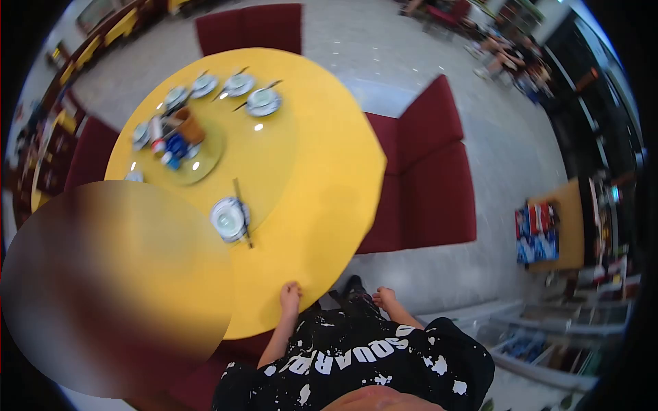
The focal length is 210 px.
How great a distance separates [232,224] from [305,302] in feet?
1.235

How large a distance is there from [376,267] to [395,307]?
986 millimetres

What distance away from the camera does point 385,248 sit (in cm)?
107.3

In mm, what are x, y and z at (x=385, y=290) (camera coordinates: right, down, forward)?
(211, 315, 703)

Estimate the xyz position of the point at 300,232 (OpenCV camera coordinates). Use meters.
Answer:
(-0.094, 0.105, 0.741)

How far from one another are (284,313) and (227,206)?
409 millimetres

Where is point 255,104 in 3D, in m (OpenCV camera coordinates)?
(-0.308, -0.426, 0.802)

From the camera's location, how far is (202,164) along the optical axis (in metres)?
3.762

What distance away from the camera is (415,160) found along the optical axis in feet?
2.998

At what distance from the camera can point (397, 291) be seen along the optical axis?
4.967ft

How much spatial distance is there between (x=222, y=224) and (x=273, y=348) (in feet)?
1.415

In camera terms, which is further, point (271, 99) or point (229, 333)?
point (271, 99)

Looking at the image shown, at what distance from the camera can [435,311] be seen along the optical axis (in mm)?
1489

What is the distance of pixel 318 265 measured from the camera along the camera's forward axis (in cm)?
72.6

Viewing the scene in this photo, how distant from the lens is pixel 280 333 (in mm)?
520

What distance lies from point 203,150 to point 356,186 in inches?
27.73

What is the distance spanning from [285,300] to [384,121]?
124.8 centimetres

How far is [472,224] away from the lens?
64.6cm

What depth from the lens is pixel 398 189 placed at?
109.0cm
